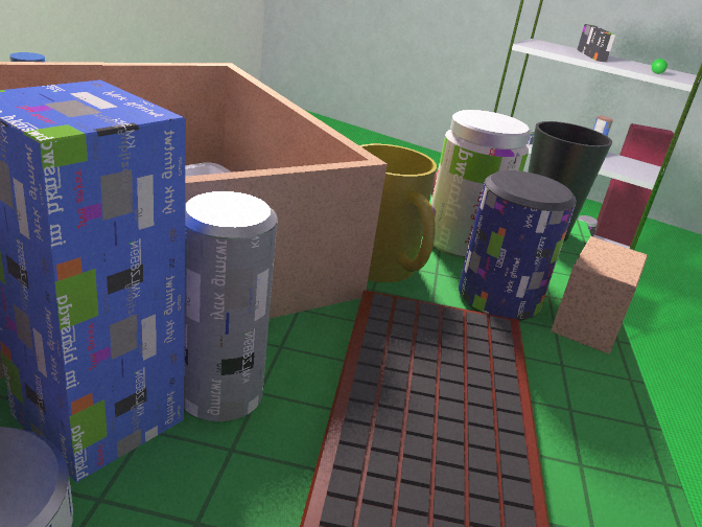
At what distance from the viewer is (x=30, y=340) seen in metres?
0.318

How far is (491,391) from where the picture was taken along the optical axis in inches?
16.71

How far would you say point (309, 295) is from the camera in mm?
505

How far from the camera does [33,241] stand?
0.918 feet

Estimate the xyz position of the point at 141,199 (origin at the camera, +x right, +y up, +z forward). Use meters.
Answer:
(-0.097, 0.030, 0.297)

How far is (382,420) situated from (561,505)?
0.114m

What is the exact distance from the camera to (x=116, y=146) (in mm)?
275

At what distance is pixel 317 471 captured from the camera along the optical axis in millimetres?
350

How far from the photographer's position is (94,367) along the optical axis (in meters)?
0.316

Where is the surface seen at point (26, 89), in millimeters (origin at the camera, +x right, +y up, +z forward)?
(-152, 82, 302)

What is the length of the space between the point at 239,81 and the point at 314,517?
0.474 metres

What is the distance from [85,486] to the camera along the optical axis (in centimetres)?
33.8

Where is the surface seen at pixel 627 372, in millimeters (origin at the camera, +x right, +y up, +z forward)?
(216, -85, 494)

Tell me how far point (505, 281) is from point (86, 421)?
0.328 m

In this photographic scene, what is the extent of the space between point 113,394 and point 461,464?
19.5 centimetres

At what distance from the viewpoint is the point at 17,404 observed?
361 mm

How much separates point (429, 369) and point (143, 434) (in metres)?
0.188
